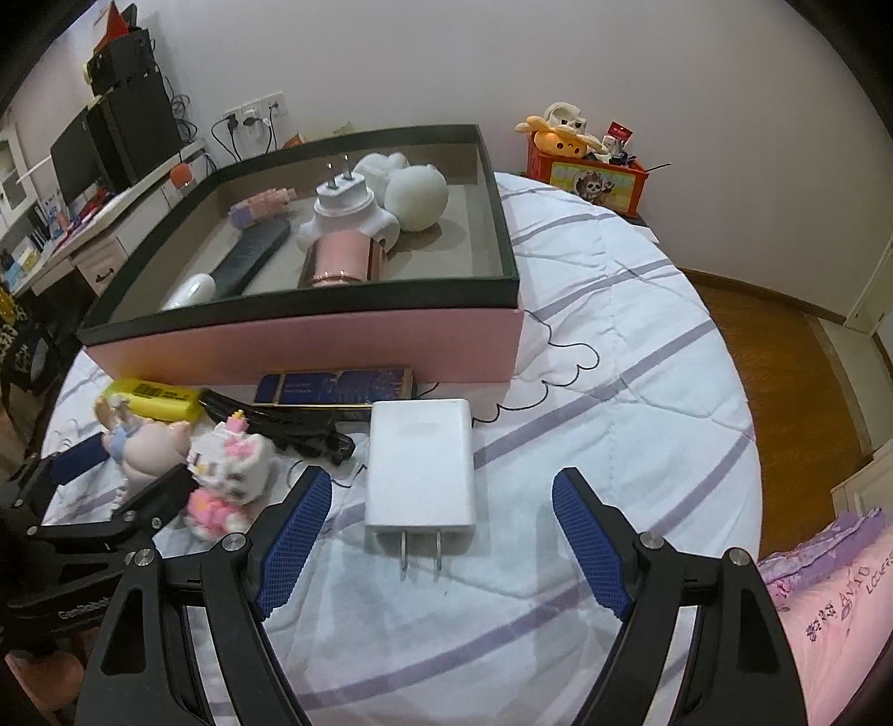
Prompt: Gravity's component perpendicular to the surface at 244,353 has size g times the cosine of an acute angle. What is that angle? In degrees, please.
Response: 87

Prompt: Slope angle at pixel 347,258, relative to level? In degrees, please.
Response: 18

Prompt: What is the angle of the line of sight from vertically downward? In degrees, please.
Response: 37

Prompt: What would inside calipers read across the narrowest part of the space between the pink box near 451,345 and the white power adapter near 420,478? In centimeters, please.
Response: 2.0

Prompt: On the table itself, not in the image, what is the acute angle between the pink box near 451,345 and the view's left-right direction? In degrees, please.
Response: 2

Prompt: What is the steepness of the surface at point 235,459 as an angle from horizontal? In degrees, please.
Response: 7

